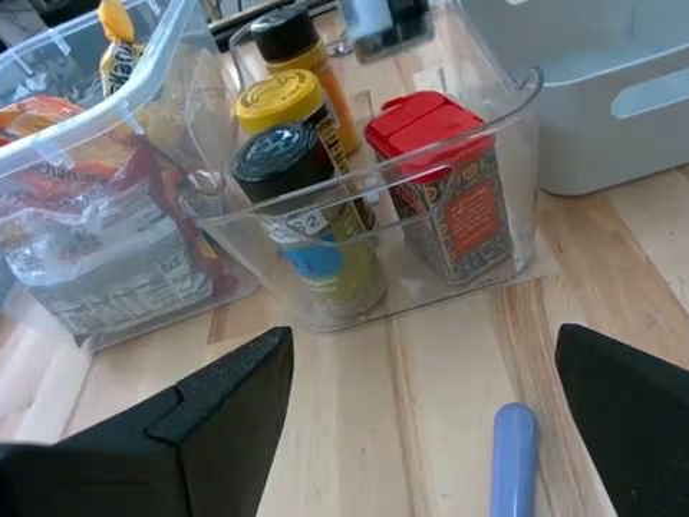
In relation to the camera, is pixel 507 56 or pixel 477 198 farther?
pixel 507 56

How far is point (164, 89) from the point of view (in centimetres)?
24.3

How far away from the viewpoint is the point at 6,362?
367mm

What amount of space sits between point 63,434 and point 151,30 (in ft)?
0.984

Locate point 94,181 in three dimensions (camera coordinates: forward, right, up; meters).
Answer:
(0.240, -0.123, 0.038)

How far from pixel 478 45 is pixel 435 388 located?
0.185 metres

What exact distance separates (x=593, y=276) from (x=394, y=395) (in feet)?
0.389

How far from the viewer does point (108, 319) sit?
311mm

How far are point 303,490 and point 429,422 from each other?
0.066 metres

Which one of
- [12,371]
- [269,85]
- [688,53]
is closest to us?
[688,53]

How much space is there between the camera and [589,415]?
88mm

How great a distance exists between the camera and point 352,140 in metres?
0.374

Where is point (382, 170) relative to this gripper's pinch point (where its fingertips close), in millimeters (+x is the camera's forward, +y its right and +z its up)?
(76, -4, 55)

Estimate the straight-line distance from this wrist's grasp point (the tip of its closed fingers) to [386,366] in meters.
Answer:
0.137

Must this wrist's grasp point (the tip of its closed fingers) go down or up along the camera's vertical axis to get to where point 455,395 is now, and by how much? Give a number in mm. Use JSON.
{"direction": "down", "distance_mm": 45}

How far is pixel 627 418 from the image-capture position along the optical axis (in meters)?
0.075

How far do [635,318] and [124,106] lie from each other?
0.247 m

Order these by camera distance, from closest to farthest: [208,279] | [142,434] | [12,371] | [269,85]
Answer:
[142,434] → [269,85] → [208,279] → [12,371]

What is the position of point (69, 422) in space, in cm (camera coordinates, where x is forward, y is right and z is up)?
(29.9, -16.9, -10.2)

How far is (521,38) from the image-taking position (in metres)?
0.373

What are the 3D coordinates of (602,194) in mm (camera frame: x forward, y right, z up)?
(259, 151, 37)

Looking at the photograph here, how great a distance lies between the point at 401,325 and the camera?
254 mm

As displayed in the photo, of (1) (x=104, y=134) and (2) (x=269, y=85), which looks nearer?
(1) (x=104, y=134)

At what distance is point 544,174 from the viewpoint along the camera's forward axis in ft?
0.869

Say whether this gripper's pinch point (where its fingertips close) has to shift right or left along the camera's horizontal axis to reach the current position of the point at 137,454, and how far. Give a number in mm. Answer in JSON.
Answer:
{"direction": "left", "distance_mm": 43}

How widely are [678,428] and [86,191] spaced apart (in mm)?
260
